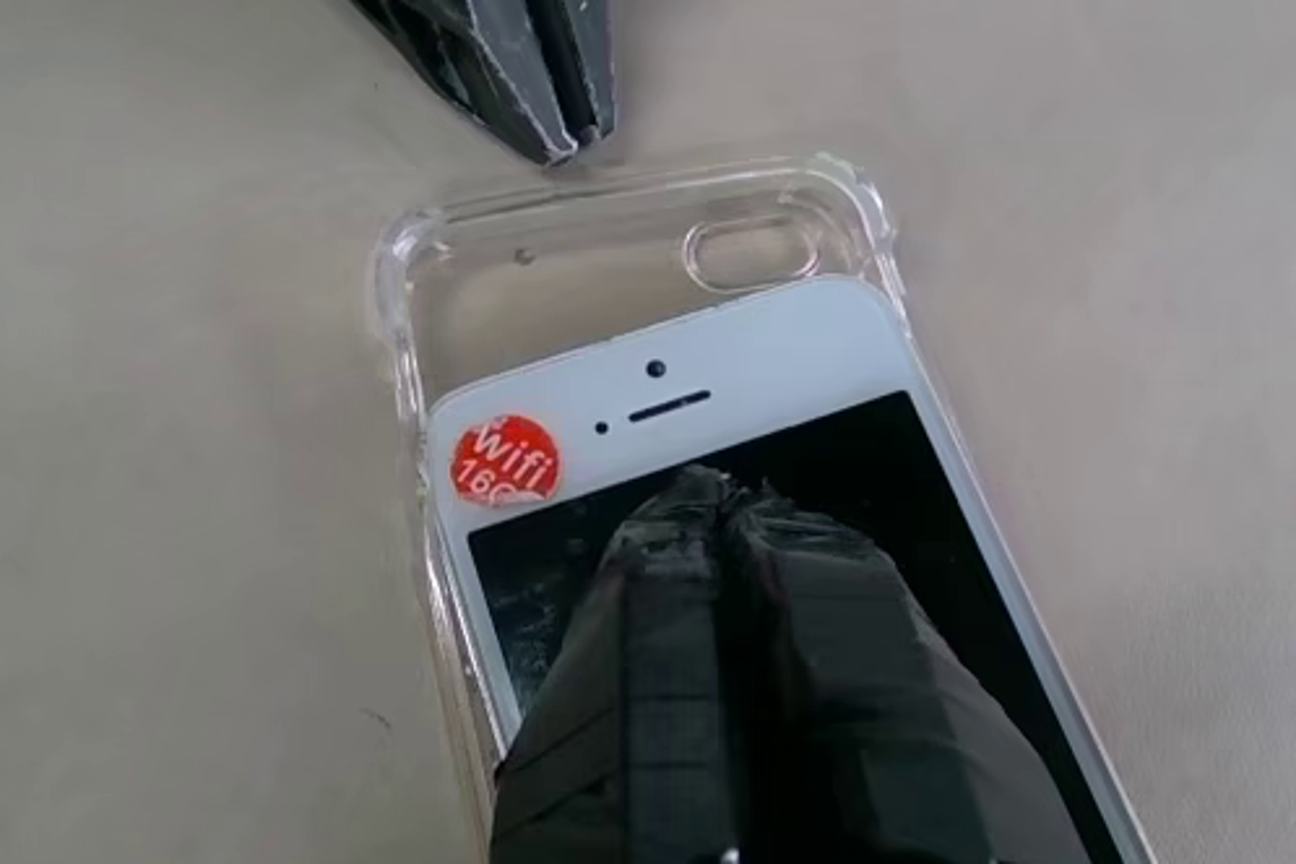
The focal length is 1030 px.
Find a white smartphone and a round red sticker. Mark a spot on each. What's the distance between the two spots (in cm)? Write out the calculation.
White smartphone: pixel (771, 368), depth ~ 11.2 cm
Round red sticker: pixel (506, 464), depth ~ 10.8 cm
Difference across the image ~ 3.0 cm
Depth difference = 11.2 - 10.8 = 0.4 cm
Straight-line distance = sqrt(difference across the image**2 + depth difference**2) = sqrt(3.0**2 + 0.4**2) = 3.0 cm
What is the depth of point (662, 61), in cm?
12.5
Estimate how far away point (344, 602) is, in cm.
10.7
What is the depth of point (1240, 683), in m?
0.113
